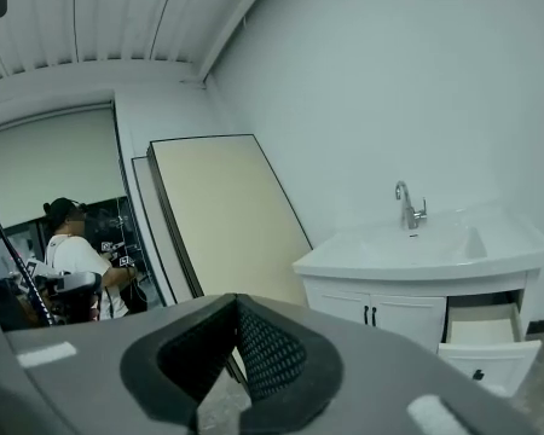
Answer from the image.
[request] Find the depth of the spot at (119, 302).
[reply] 86.9 centimetres
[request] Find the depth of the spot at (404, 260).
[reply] 64.9 centimetres
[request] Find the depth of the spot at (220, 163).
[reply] 128.2 centimetres
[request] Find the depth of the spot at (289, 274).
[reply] 130.3 centimetres
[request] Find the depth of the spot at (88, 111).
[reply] 109.0 centimetres
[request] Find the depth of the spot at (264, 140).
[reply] 154.9 centimetres
